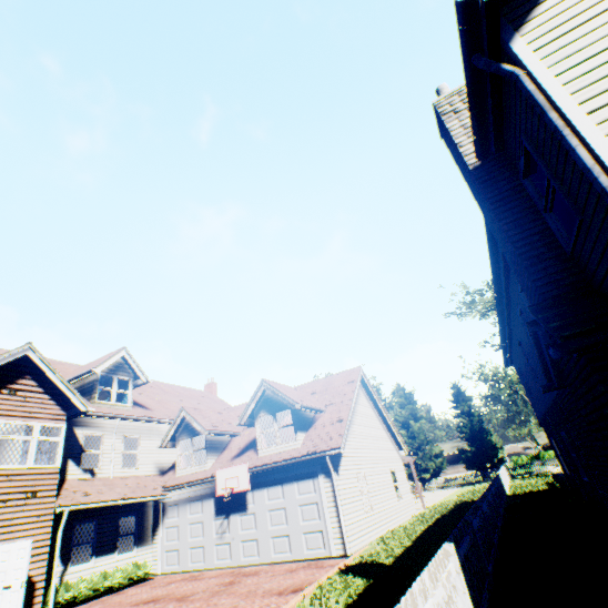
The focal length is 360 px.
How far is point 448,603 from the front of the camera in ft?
13.4

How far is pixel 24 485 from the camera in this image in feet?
39.3

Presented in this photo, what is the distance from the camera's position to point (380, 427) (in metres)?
20.5

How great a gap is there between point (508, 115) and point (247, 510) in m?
15.8

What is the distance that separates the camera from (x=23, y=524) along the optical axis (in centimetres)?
1156

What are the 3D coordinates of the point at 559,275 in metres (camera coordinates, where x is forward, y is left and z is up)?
(5.22, -3.66, 0.40)

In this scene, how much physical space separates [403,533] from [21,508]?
44.6 feet

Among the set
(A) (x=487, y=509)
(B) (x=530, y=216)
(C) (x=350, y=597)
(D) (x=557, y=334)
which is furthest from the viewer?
(A) (x=487, y=509)

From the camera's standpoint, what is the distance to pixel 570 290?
5097 mm

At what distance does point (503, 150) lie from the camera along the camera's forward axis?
629cm

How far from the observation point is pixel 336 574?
10247 millimetres

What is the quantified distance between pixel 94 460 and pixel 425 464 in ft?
129

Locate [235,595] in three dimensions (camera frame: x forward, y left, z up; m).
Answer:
(10.10, 2.00, -8.47)

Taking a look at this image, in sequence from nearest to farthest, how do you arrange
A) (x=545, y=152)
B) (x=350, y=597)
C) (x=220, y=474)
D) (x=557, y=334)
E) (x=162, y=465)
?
1. (x=557, y=334)
2. (x=545, y=152)
3. (x=350, y=597)
4. (x=220, y=474)
5. (x=162, y=465)

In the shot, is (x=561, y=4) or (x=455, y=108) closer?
(x=561, y=4)

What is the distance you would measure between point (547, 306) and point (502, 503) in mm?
15727

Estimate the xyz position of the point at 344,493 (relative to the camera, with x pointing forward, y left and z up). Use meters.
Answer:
(13.51, -1.52, -7.27)

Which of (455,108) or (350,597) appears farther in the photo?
(350,597)

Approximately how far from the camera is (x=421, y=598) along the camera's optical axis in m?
3.37

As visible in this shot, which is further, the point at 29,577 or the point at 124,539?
the point at 124,539

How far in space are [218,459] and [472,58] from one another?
17.5 m

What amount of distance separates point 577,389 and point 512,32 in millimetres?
4912

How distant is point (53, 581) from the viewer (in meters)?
11.7
